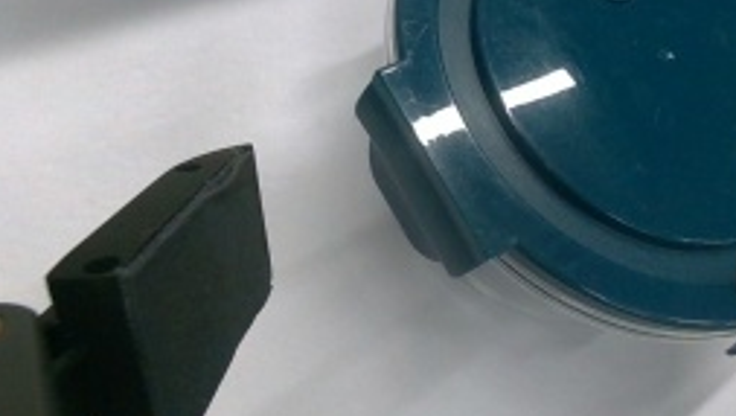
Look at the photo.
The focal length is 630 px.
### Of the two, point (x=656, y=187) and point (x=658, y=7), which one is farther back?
point (x=658, y=7)

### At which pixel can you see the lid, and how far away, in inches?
(x=638, y=82), 6 inches

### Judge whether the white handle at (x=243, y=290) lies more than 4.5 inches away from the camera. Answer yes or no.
no white handle in this image

